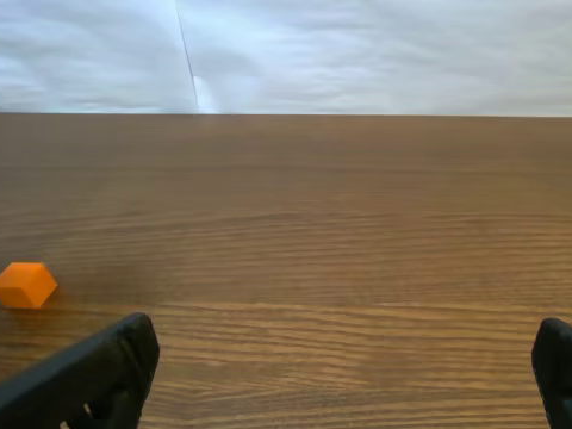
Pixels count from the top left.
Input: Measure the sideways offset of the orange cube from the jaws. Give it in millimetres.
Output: 248 millimetres to the left.
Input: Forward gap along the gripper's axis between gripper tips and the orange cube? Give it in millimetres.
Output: 159 millimetres.
